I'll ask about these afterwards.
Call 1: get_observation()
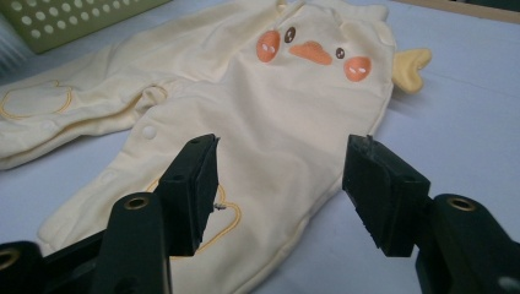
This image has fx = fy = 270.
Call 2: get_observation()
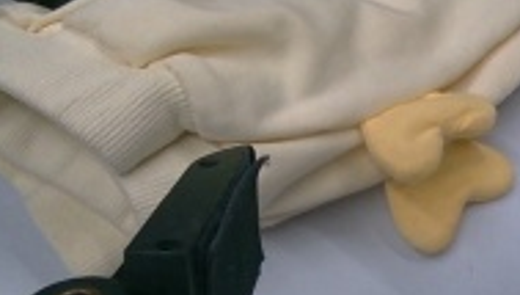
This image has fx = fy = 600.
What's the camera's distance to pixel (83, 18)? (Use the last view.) 0.182 meters
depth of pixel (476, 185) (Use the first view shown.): 0.169 meters
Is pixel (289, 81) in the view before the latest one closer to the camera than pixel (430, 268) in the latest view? No
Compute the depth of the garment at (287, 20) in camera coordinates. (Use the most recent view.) 0.183 meters
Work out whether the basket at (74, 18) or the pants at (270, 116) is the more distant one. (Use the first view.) The basket
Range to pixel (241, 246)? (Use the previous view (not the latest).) 0.152 meters
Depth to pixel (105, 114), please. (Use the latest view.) 0.162 meters
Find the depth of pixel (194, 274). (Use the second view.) 0.075 meters
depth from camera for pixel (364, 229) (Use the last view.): 0.191 meters
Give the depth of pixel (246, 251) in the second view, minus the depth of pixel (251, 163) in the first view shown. -0.095 meters
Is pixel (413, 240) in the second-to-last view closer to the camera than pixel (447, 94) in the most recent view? Yes
